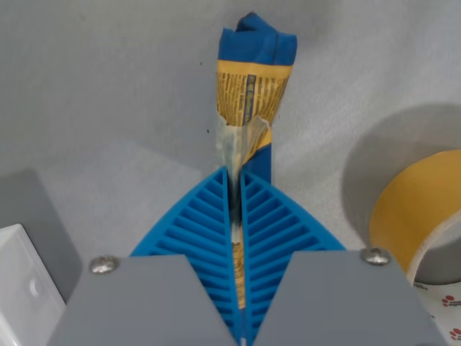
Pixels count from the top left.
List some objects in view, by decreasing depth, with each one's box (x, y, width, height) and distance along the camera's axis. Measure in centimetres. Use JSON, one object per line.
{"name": "white plastic box", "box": [0, 224, 65, 122], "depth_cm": 21.0}
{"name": "yellow tape roll", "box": [369, 150, 92, 132], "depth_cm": 19.6}

